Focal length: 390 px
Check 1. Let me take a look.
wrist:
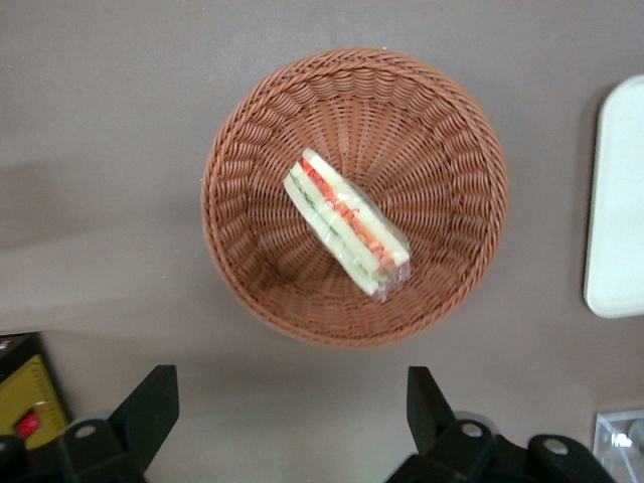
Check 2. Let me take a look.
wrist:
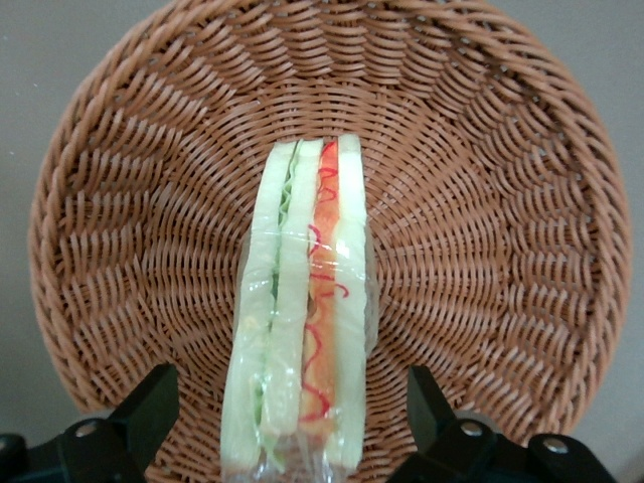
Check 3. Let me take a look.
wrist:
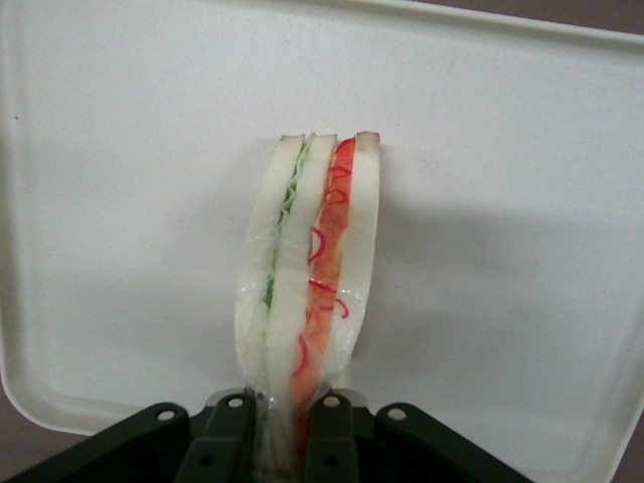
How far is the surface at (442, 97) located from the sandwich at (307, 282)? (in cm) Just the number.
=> 12.1
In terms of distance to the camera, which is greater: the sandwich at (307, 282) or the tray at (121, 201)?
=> tray
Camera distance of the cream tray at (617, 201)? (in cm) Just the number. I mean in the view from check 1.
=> 42.7
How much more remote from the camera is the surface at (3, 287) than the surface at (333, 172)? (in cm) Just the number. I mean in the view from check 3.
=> 6.6
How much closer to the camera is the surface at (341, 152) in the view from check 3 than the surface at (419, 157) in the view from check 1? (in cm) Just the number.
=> 21.9
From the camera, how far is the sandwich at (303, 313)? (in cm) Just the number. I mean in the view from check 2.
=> 14.5
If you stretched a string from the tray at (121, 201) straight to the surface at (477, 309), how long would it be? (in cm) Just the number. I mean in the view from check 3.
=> 20.8
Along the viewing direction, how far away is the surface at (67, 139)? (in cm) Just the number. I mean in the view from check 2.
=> 18.2
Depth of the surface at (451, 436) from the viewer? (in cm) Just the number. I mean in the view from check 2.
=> 10.1
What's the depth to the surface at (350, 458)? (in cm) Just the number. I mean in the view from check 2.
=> 12.7
